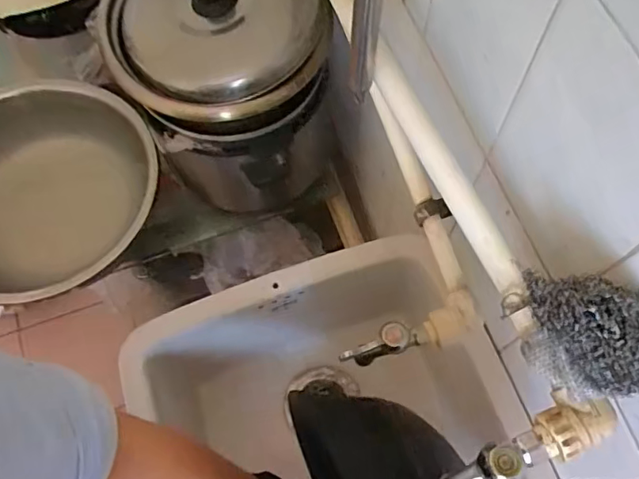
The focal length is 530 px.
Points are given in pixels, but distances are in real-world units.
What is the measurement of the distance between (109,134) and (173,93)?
1.133 ft

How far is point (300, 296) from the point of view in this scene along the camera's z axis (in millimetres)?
674

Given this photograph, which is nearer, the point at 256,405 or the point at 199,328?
the point at 199,328

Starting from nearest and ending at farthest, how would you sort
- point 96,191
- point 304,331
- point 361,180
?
point 304,331 < point 361,180 < point 96,191

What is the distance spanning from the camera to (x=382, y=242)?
66.5 cm

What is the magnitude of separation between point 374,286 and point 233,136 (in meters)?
0.28

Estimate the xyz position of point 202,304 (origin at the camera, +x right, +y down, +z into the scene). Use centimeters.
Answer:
(-14.1, 8.0, 64.9)

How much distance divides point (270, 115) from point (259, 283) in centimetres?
21.9

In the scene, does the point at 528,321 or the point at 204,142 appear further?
the point at 204,142

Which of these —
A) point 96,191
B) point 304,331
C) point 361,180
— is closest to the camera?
point 304,331

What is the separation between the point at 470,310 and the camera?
518mm

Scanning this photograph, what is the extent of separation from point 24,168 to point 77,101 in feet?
0.80

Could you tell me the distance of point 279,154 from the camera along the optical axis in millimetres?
801

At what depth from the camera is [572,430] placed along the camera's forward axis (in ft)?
1.12

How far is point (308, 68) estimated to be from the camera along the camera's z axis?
684 millimetres

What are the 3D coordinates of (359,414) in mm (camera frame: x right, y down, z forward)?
(38, 165, 487)

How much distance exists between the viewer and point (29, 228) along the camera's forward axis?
1.19 meters

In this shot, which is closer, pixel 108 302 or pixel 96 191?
pixel 96 191

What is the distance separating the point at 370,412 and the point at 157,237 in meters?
0.62

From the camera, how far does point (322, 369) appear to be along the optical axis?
775mm

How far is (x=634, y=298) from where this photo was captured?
318mm

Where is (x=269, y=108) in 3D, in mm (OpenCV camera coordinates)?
(-61, -163, 688)

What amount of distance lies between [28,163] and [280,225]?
1.657ft
